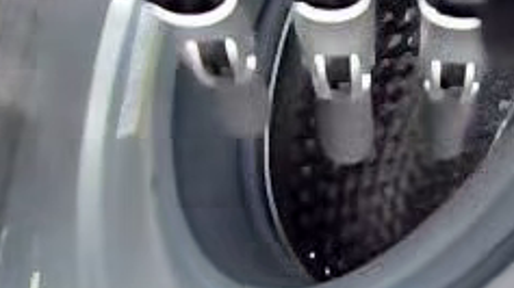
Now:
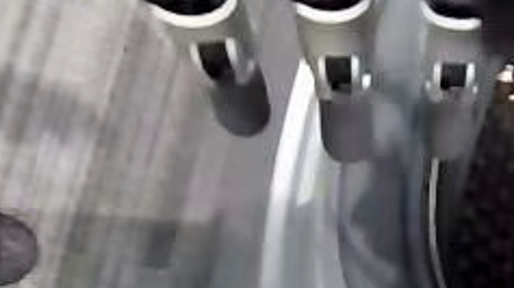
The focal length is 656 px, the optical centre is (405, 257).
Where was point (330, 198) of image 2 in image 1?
[163, 137]
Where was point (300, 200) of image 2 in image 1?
[120, 133]
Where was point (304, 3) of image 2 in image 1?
on the gripper
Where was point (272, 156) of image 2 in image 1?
[87, 85]
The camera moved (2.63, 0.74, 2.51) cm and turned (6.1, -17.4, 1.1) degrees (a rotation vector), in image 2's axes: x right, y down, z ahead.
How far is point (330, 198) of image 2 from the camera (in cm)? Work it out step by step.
Match in image 1: (163, 137)
Lens distortion: small
Without the rotation = (163, 137) rotated by (-6.1, 17.4, -1.1) degrees = (373, 216)
Parallax in x = 373 − 330 = 43 px
Pixels from centre = 373 − 405 = -32 px
Depth = (focal length × move right − pixels from centre × move ahead) ÷ parallax = (656 × 2.63 − (-32) × 2.51) ÷ 43 = (1725.28 − (-80.32)) ÷ 43 = 1805.6 ÷ 43 = 42.0 cm
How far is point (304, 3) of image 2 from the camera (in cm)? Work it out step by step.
Match in image 1: it moves with the camera, so can't triangulate
Depth by eye ≈ 14.7 cm
